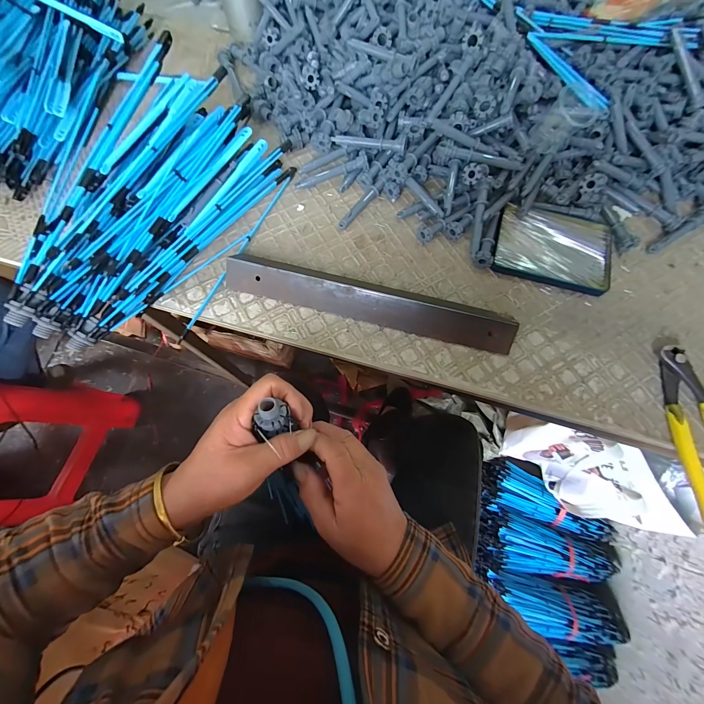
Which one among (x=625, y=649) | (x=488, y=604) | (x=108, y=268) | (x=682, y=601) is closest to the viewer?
(x=488, y=604)

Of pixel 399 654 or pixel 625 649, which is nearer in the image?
pixel 399 654

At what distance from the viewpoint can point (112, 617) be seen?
0.518m

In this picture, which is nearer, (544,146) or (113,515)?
(113,515)

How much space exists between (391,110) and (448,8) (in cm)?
13.1

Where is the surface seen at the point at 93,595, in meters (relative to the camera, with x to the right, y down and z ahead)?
(-0.197, 0.186, 0.243)

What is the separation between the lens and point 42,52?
392 millimetres

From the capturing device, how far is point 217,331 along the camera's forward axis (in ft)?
3.021

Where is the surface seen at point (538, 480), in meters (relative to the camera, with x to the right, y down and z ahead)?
(0.474, 0.327, 0.812)

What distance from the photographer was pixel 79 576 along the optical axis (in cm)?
22.8

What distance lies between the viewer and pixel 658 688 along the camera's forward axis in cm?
61.5

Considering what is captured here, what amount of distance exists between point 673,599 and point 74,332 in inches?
43.20

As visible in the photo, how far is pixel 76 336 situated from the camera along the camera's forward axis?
315 mm

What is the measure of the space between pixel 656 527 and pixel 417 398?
1.867ft

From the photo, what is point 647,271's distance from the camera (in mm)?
370

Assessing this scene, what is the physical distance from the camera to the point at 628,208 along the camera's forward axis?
395 mm

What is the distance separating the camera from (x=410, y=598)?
9.86 inches

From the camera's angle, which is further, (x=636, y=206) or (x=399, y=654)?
(x=636, y=206)

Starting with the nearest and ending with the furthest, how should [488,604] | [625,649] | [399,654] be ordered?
[399,654] → [488,604] → [625,649]

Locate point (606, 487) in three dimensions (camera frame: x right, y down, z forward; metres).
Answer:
(0.502, 0.267, 0.630)

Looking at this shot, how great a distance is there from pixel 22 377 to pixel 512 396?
3.439 feet

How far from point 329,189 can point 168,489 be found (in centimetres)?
37.3

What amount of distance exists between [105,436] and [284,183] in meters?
1.002
